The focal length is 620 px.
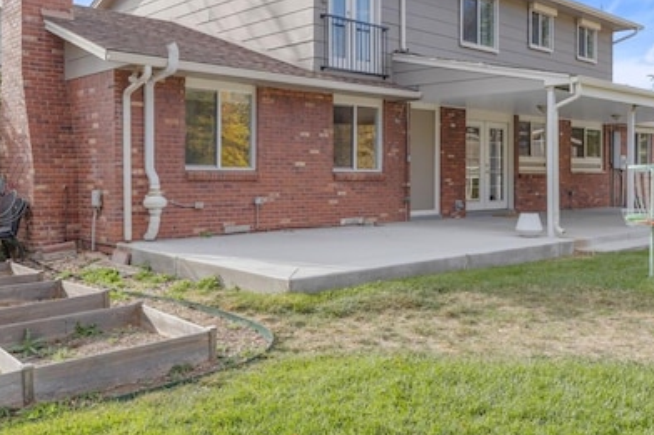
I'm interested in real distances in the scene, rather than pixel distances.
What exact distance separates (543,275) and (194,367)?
14.3ft

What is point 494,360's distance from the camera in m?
3.92

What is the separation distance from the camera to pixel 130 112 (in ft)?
27.8

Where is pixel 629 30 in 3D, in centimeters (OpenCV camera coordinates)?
(863, -532, 1669)

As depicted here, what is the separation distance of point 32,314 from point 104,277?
7.60 ft

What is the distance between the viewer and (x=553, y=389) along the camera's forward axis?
11.0 ft

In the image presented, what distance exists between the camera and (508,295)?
5888 millimetres

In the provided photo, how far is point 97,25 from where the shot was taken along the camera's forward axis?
30.8 feet

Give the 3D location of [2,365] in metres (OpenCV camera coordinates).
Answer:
(-1.82, 0.83, 3.78)

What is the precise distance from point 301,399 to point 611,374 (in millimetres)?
1822

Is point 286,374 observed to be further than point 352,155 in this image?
No

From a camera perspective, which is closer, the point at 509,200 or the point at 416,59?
the point at 416,59

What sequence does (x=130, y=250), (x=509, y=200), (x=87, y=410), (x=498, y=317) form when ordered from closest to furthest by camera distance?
(x=87, y=410), (x=498, y=317), (x=130, y=250), (x=509, y=200)

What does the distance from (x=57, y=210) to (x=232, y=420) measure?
6732 mm

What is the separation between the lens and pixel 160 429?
9.94 ft

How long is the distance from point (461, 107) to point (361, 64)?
2688 mm

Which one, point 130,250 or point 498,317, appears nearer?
point 498,317

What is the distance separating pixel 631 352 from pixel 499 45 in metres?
10.6

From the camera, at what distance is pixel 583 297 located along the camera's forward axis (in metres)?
5.83

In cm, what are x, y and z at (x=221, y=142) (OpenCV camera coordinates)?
(-156, -114, 943)

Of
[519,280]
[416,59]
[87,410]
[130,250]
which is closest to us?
[87,410]

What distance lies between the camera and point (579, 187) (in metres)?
15.6

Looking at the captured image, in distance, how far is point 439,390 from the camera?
337cm
